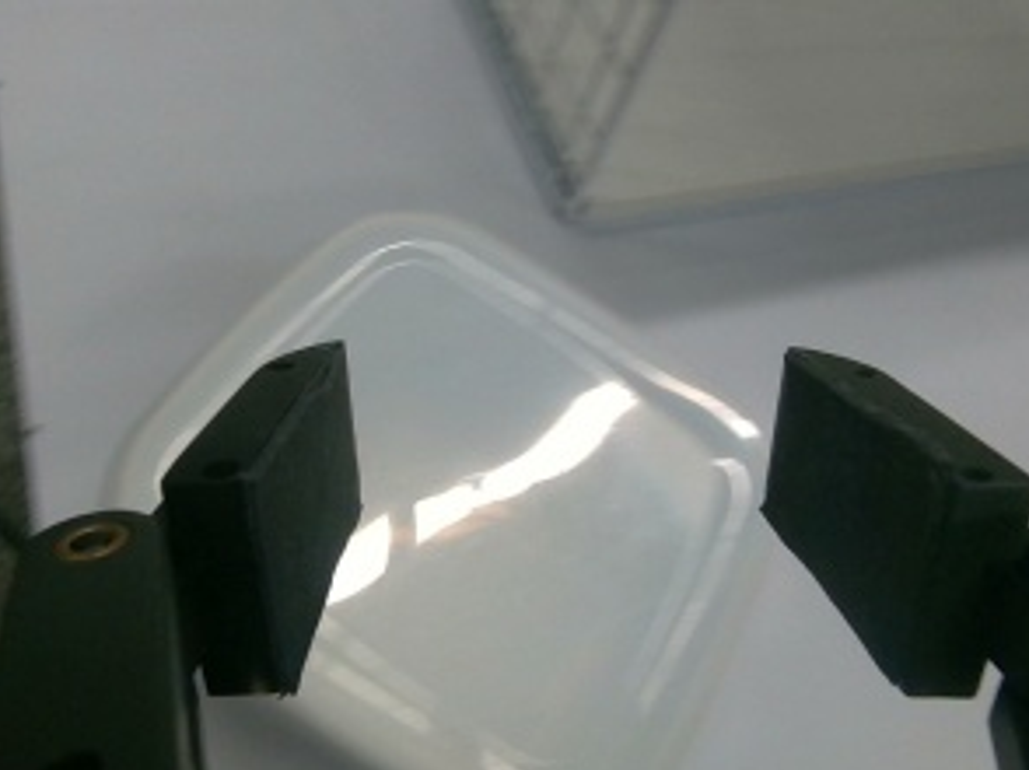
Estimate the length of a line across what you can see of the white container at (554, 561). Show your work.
Real size ≈ 15.2 cm
Edges: (312, 725), (605, 324)
Size in the image = √((605 − 312)² + (725 − 324)²) = 497 px
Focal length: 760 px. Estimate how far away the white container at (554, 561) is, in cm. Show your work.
Distance = focal length × real size / size in the image = 760 × 15.2 / 497 = 23.2 cm
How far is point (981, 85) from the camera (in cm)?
35.3
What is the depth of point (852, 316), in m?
0.289
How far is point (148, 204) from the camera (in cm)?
23.3
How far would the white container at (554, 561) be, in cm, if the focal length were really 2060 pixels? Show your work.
Distance = focal length × real size / size in the image = 2060 × 15.2 / 497 = 63.0 cm
